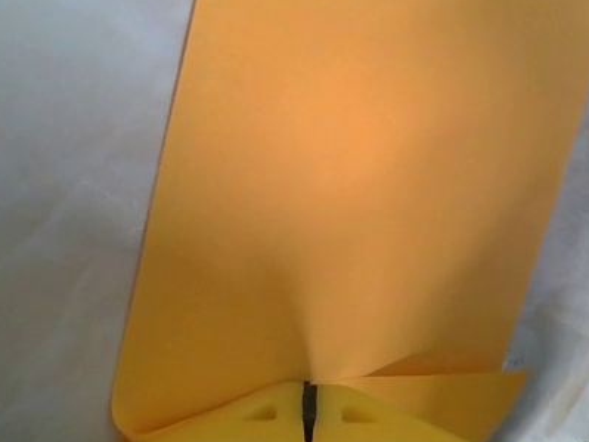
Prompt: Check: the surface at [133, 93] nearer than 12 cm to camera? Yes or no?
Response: yes

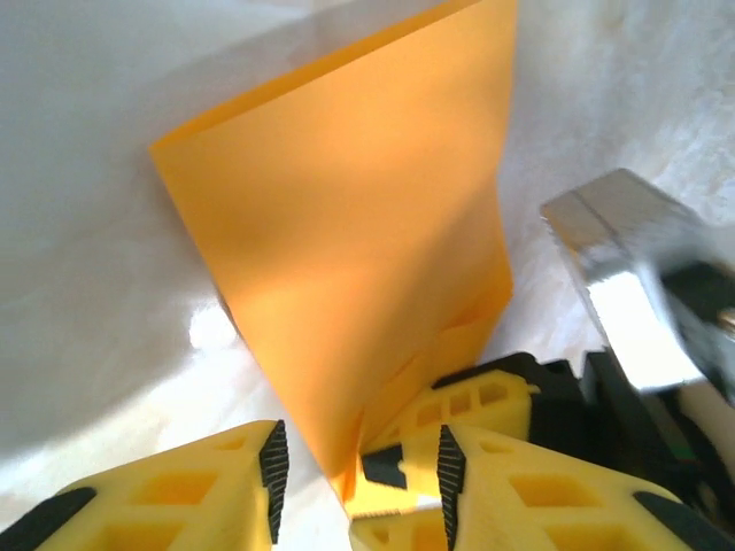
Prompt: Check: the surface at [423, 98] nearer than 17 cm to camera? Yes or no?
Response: yes

